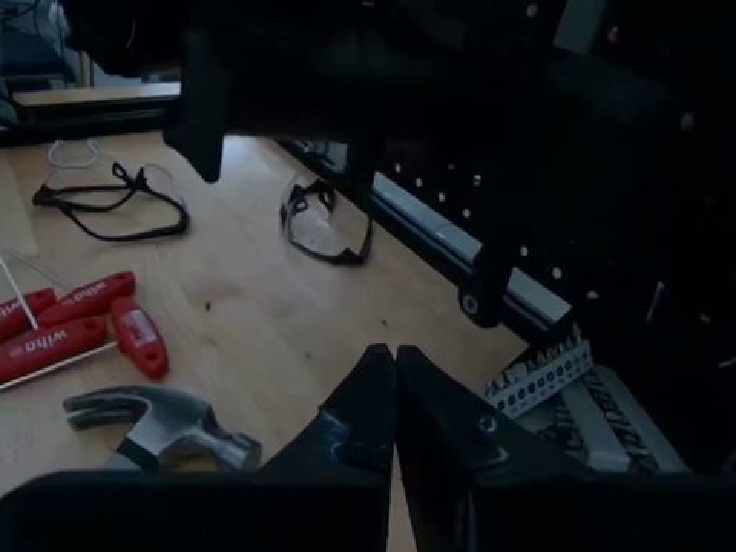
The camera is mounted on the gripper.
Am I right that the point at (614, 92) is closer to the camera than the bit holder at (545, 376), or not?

Yes

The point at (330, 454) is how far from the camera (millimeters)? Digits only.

60

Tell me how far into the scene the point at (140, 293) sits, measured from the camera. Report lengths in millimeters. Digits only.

380

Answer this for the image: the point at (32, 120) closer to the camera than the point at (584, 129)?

No

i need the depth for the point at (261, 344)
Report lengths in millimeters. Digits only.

356

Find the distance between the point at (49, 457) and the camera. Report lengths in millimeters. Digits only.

261

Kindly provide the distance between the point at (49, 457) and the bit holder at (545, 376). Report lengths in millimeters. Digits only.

275

